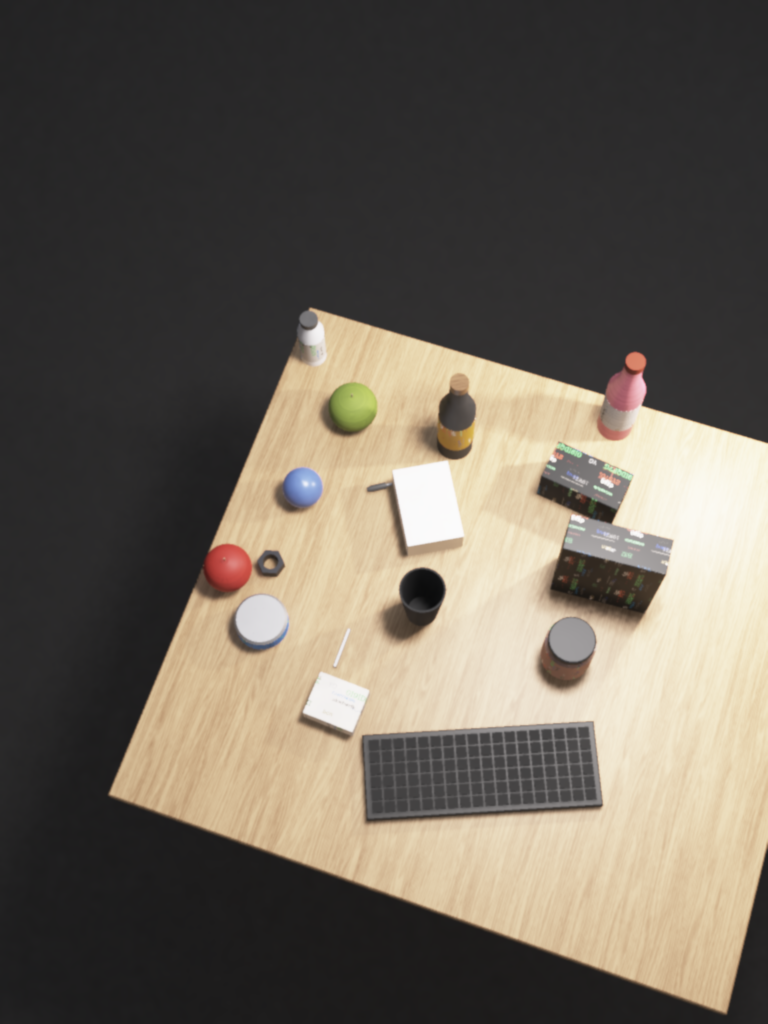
The box at <427, 508> lies at a distance from the cup at <422, 595> of about 0.14 meters.
The distance between the lens and the bottle at <456, 419> is 2.16 meters.
From the lens, the box at <427, 508> is about 2.21 meters away.
